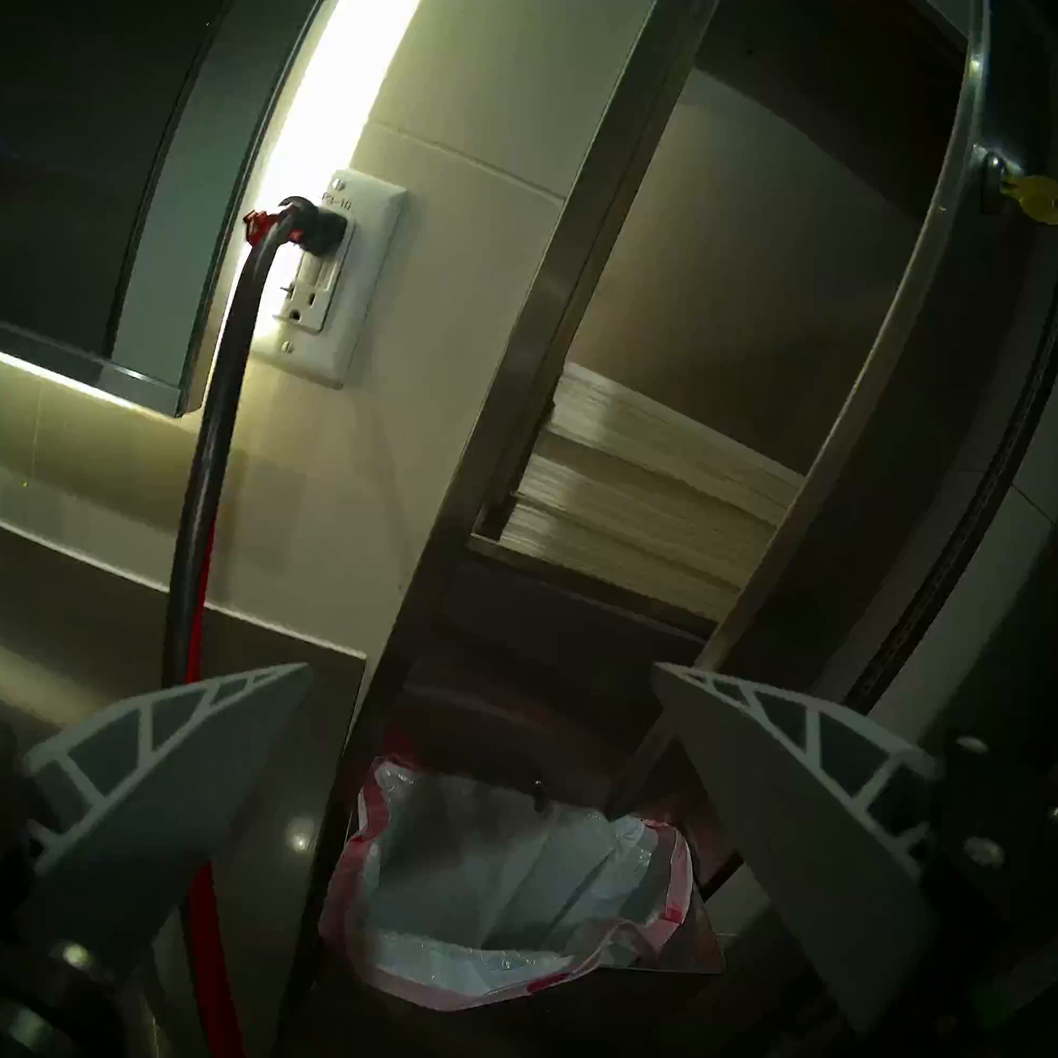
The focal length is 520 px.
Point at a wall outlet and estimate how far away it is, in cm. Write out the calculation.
Location: (322, 314)
Endpoints: (294, 373), (367, 175)
Apparent span = sqrt((367 - 294)^2 + (373 - 175)^2) = 211 px
True span: about 12.0 cm
Depth = focal length * true span / apparent span = 520 * 12.0 / 211 = 29.6 cm
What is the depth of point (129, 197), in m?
0.220
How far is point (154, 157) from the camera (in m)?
0.215
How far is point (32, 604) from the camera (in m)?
0.289
